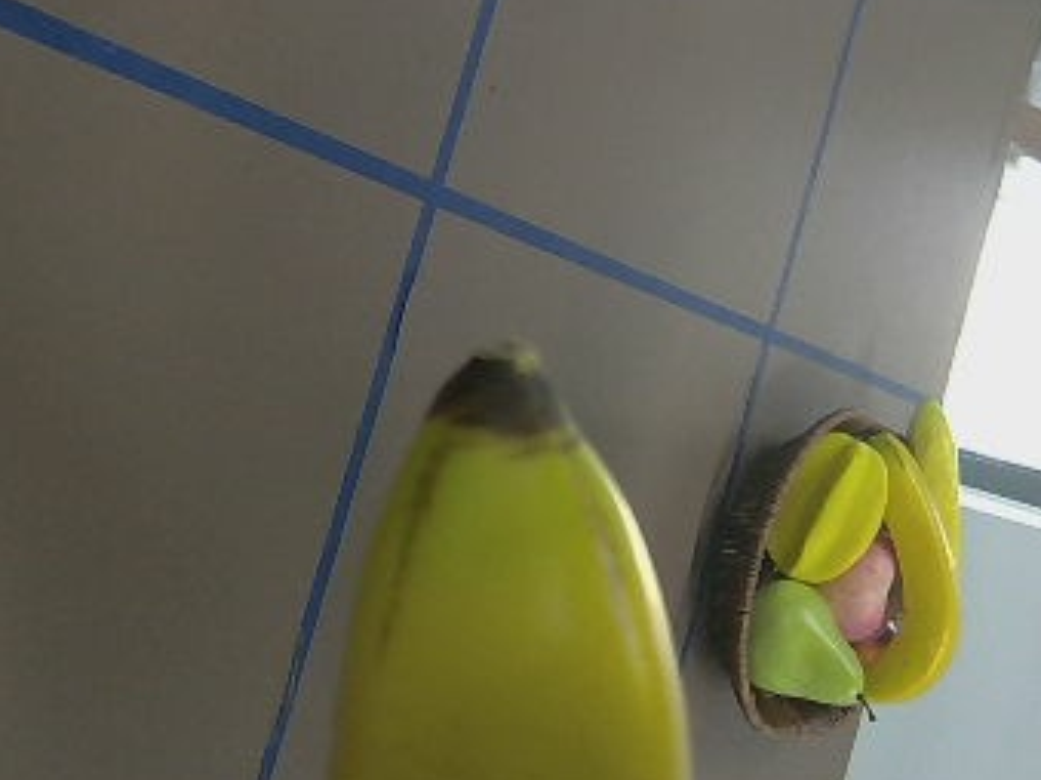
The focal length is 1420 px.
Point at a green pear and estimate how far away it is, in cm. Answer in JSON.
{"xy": [803, 655], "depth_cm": 95.8}
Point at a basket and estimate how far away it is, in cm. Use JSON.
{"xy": [741, 563], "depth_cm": 93.8}
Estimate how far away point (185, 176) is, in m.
0.531
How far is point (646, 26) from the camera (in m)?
0.760
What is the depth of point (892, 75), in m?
1.031
